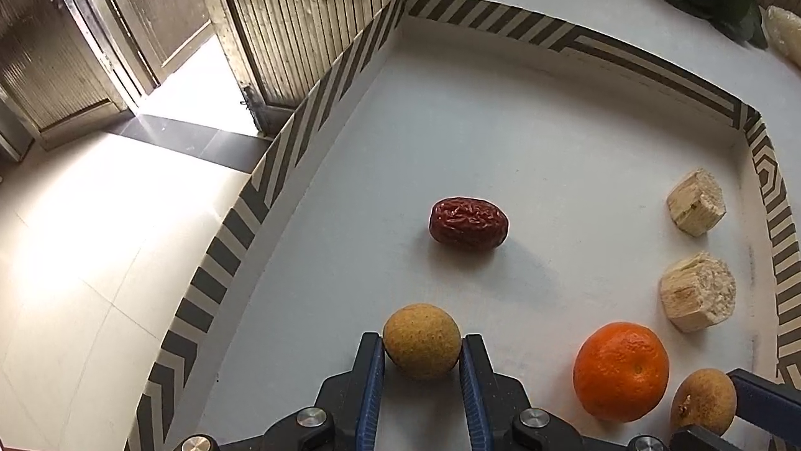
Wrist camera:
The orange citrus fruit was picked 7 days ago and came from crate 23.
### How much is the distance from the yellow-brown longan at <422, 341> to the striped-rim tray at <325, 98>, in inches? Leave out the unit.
4.1

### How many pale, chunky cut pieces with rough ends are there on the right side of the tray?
There are two pale cut pieces.

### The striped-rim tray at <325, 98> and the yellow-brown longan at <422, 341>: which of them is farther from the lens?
striped-rim tray

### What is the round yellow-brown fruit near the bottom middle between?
The two black gripper fingers

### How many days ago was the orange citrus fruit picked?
7 days ago

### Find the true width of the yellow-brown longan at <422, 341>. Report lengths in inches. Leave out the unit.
0.9

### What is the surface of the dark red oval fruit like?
Its surface is wrinkled and slightly shiny.

